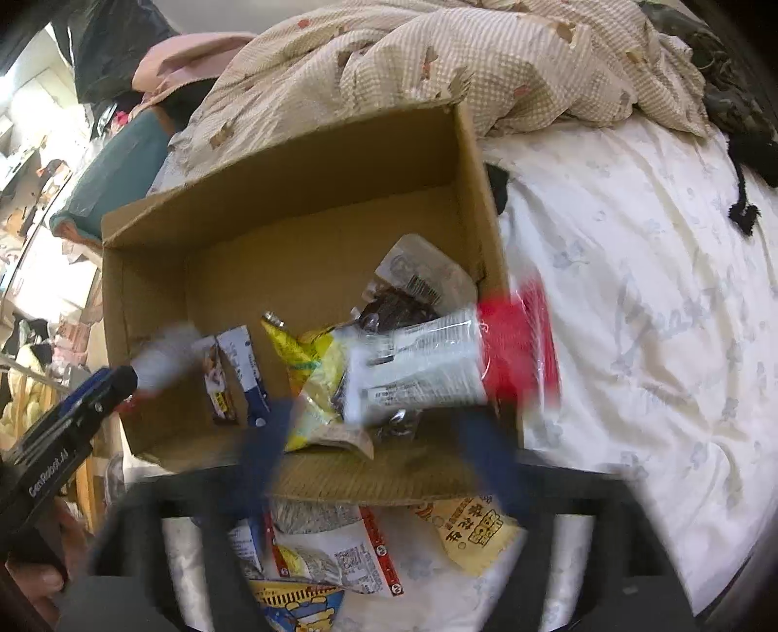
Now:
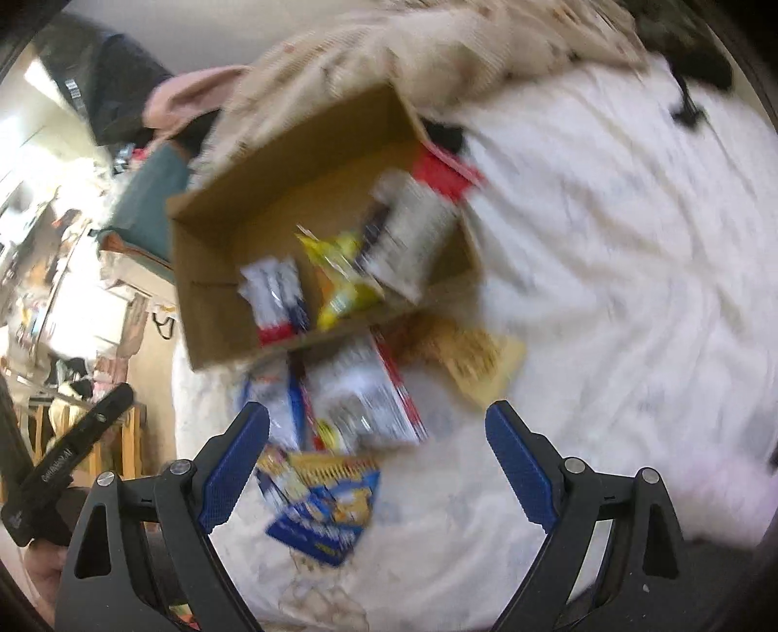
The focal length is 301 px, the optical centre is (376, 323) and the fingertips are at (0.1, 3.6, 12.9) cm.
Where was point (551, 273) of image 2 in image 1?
[581, 424]
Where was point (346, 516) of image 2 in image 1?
[308, 630]
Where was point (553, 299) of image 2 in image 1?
[575, 456]
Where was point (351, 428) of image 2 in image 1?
[318, 565]
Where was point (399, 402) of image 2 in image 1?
[378, 563]
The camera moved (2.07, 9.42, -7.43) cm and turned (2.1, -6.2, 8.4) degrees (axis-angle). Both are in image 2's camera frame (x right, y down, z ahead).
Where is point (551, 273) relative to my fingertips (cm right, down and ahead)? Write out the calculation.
In image 1: (581, 424)
Lens distortion: too large to triangulate
Estimated depth ≈ 21.8 cm
Right of the camera ≈ 14.6 cm
Down from the camera ≈ -4.1 cm
From the fingertips = (right, down, depth) − fingertips = (14.6, -4.1, 21.8) − (0.1, 3.6, 12.9) = (14.5, -7.7, 8.9) cm
Is that point where the fingertips would close? no
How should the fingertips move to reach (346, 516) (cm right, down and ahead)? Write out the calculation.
In image 1: (308, 630)
Lens distortion: too large to triangulate
Estimated depth ≈ 20.1 cm
Right of the camera ≈ -2.4 cm
Down from the camera ≈ 15.2 cm
From the fingertips = (right, down, depth) − fingertips = (-2.4, 15.2, 20.1) − (0.1, 3.6, 12.9) = (-2.5, 11.6, 7.2) cm
Is that point where the fingertips would close? no
